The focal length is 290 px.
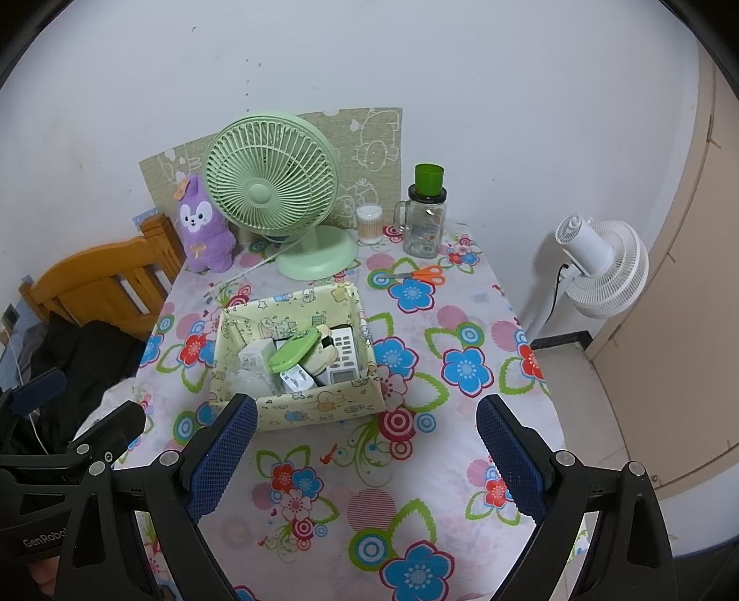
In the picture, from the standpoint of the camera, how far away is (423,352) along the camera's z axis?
1.391ft

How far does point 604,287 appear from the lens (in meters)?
0.542

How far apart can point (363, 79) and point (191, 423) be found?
0.664 meters

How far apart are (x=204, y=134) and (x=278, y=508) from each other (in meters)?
0.671

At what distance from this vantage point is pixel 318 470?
30.9 cm

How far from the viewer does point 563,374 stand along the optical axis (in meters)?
1.131

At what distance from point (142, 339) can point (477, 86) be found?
4.113ft

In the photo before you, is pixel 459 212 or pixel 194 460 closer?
pixel 194 460

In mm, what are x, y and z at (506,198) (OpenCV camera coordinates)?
(349, -263, 645)

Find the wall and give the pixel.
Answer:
(509, 68)

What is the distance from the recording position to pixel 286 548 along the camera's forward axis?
234mm

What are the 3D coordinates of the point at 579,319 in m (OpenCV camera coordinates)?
(1.004, 0.073, 1.109)

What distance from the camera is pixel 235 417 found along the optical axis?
92mm

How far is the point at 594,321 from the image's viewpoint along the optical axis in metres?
1.078

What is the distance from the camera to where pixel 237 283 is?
554 mm

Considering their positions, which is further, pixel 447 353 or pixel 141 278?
pixel 141 278

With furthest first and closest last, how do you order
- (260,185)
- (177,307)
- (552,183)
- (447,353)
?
(552,183) > (177,307) > (447,353) > (260,185)

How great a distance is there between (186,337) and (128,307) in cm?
52.4

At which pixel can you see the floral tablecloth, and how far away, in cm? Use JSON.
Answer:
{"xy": [415, 466], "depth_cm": 30.9}
